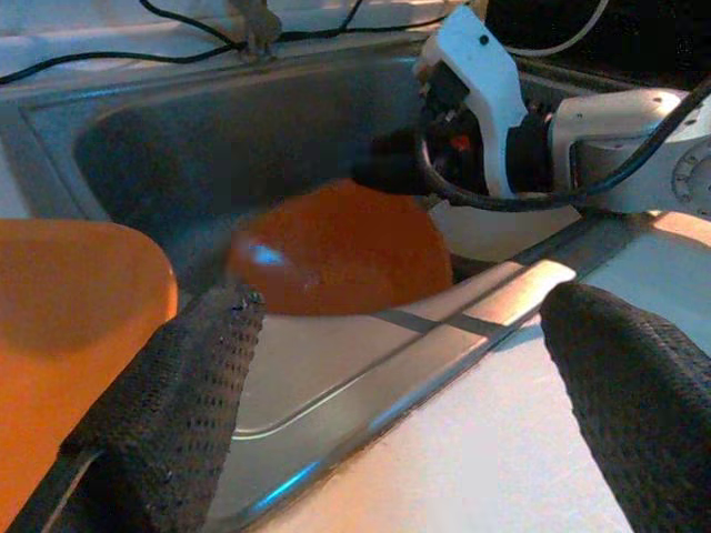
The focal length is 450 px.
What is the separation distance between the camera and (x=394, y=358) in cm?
17.4

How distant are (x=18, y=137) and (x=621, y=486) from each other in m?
0.416

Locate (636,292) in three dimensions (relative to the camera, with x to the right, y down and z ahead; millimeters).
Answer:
(138, 10, 221)

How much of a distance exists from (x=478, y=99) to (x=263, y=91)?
307 millimetres

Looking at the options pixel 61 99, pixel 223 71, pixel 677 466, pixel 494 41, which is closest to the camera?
pixel 677 466

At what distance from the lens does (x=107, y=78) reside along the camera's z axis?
1.424 ft

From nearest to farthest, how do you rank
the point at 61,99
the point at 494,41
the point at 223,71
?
the point at 494,41 < the point at 61,99 < the point at 223,71

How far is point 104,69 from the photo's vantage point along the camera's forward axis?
448mm

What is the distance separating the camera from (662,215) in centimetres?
26.8

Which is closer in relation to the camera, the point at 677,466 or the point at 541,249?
the point at 677,466

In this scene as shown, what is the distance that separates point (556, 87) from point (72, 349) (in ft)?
1.693

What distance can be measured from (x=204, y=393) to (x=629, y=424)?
67mm

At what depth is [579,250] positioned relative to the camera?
0.238 metres

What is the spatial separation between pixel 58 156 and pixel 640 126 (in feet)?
1.205

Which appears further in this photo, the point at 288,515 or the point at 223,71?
the point at 223,71

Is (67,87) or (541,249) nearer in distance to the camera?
(541,249)

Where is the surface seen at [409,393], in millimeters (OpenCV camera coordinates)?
(18, 44, 163)

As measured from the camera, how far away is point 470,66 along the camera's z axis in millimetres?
235

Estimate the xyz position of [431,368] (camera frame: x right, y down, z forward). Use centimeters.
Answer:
(2.7, 3.6, 17.1)

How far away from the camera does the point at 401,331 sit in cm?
18.6

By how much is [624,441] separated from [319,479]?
9.6 cm

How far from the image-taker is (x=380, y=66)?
543 mm

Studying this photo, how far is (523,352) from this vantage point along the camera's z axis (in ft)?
0.618
